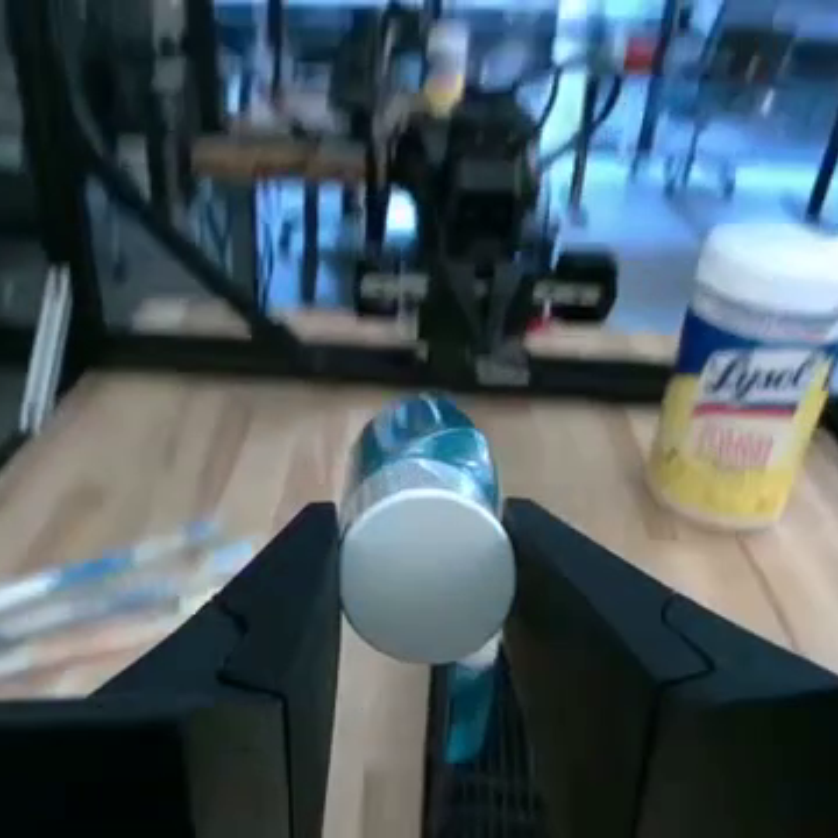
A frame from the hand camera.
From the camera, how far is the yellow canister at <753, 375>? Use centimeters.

That's 51.4 cm.

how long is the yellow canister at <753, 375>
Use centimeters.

22.5 cm or so.

